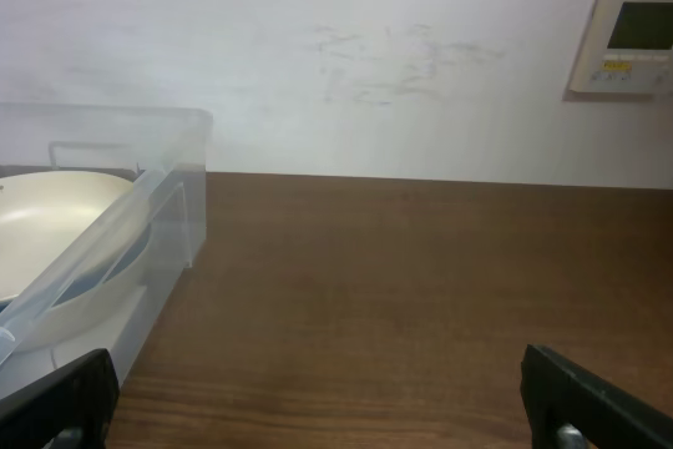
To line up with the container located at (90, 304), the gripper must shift left.
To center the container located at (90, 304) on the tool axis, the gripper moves 12.6 centimetres left and 6.8 centimetres down.
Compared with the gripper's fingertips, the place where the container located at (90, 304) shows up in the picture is higher.
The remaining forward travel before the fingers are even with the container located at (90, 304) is 11.8 centimetres.
